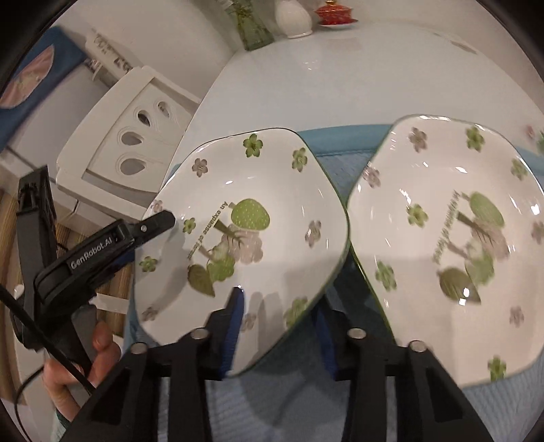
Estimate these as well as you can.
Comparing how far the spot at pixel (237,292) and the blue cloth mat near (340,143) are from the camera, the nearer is the spot at pixel (237,292).
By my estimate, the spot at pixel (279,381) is 12 centimetres from the camera.
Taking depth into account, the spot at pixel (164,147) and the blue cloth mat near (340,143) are 35 centimetres apart.
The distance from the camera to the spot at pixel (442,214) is 11 centimetres.
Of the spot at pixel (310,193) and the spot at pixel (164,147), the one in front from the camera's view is the spot at pixel (310,193).
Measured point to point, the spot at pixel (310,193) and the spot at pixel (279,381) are 13 centimetres apart.
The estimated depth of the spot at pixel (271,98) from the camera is 25 centimetres.
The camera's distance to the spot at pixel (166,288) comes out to 17 centimetres.
